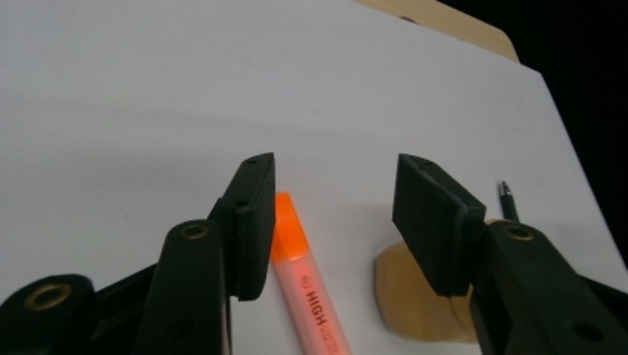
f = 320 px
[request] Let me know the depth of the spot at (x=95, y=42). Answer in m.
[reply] 0.197
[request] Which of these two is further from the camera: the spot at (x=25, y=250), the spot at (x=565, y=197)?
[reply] spot at (x=565, y=197)
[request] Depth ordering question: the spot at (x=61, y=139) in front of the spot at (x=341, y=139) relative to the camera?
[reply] yes
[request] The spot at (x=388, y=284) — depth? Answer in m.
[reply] 0.208
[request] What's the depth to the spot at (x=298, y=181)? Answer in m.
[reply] 0.229
